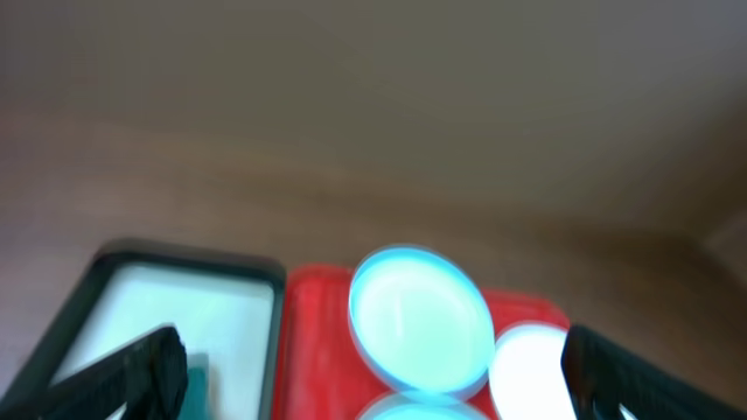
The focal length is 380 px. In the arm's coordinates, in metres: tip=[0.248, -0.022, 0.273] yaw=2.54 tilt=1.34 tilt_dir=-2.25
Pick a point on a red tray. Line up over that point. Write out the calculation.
Red tray: pixel (328, 386)
Spot straight below the gripper: below the image
Error right in the image: about 0.045 m
Error up in the image: about 0.124 m
Image right, in the arm's axes = (cos(yaw), sin(yaw)) = (cos(2.54), sin(2.54)) = (-0.824, 0.566)
Image up, in the arm's axes = (-sin(yaw), cos(yaw)) = (-0.566, -0.824)
Move = error right * image right + error up * image up = 0.045 * (-0.824, 0.566) + 0.124 * (-0.566, -0.824) = (-0.107, -0.077) m
New position = tip + move = (0.248, -0.022) + (-0.107, -0.077) = (0.141, -0.099) m
Length of the move = sqrt((-0.107)^2 + (-0.077)^2) = 0.132 m
Lined up before the move (within 0.02 m)? 0.132 >= 0.02, so no
